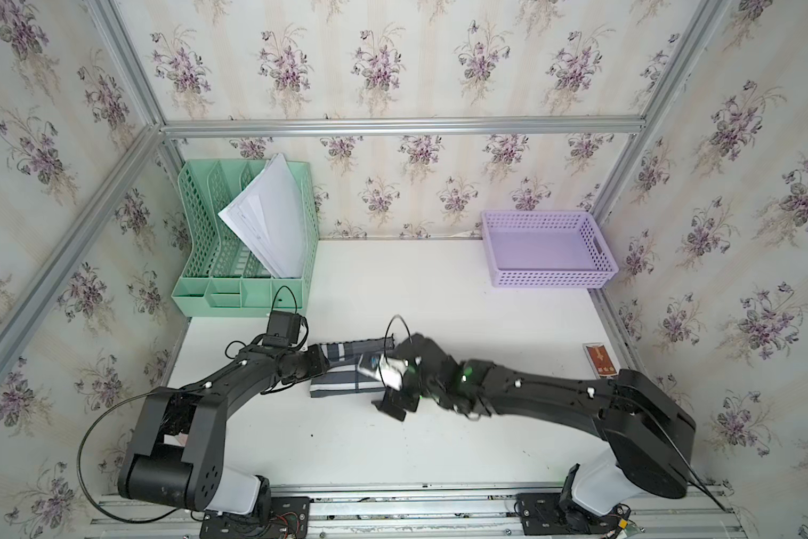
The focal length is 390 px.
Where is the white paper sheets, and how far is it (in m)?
(266, 213), 0.970 m
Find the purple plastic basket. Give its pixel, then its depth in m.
(524, 248), 1.235 m
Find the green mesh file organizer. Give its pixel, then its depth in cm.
(224, 274), 110.1 cm
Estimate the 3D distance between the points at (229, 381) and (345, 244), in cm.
76.7
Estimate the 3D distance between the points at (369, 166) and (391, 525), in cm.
85.5
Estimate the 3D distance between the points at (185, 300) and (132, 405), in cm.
26.5
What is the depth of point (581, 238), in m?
1.221
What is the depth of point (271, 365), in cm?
64.0
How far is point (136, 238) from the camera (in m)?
0.908
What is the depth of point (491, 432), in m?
0.860
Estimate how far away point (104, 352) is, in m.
0.798
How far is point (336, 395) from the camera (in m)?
0.892
